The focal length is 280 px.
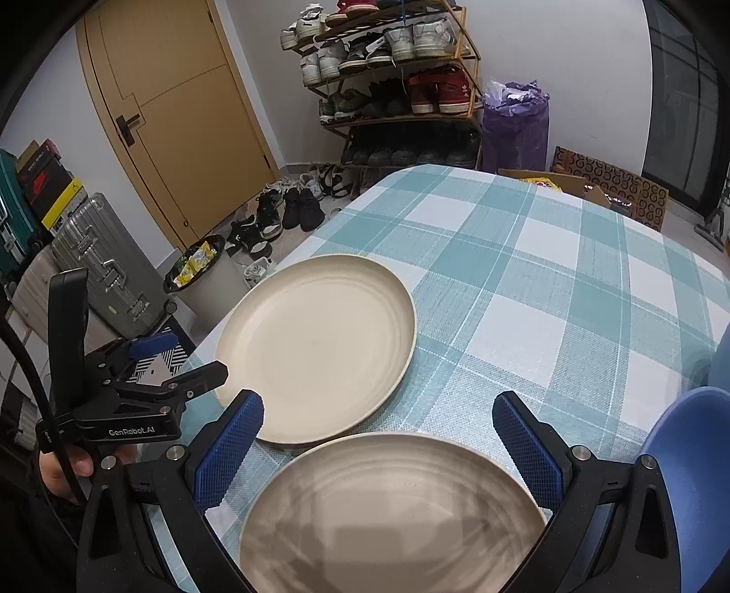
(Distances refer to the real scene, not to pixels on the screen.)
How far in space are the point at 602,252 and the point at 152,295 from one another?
1.567 metres

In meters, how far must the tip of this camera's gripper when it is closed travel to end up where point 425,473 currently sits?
0.077

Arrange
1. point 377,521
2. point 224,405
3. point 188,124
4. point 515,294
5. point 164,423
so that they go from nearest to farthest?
point 164,423
point 377,521
point 224,405
point 515,294
point 188,124

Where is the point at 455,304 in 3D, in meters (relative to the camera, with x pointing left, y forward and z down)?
(-0.072, 0.255, -0.011)

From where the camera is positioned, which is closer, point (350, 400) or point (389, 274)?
point (350, 400)

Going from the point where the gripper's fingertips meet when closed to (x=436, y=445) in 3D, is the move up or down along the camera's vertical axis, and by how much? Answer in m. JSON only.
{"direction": "down", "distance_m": 0.042}

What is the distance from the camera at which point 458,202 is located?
0.362 meters

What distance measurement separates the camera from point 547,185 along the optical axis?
0.613 metres

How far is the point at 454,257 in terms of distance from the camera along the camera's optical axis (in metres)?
0.294

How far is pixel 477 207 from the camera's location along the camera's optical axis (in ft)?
1.133

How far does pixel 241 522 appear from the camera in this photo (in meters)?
0.160

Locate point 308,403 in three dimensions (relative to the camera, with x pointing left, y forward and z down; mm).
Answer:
(58, 220, 73)

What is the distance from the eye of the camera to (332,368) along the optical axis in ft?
0.774

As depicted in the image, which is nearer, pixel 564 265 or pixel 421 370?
pixel 421 370

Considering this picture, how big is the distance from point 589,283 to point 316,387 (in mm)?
291

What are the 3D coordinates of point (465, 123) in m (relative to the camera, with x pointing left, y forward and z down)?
(-0.334, 0.853, -0.737)

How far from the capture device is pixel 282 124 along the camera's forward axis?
4.917ft

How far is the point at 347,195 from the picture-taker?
4.446 feet

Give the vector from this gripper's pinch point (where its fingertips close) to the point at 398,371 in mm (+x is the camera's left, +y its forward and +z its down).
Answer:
(-14, 79, 6)

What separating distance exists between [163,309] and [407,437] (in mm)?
1422

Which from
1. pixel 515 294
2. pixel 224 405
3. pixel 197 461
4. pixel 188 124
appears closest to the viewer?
pixel 197 461

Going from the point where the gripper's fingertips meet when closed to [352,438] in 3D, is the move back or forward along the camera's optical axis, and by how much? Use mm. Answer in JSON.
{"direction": "forward", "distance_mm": 35}

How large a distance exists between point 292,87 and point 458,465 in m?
1.874

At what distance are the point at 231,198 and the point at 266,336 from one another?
1796mm

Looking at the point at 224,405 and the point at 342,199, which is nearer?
the point at 224,405

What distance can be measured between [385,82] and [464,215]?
2.945ft

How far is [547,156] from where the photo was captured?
31.37 inches
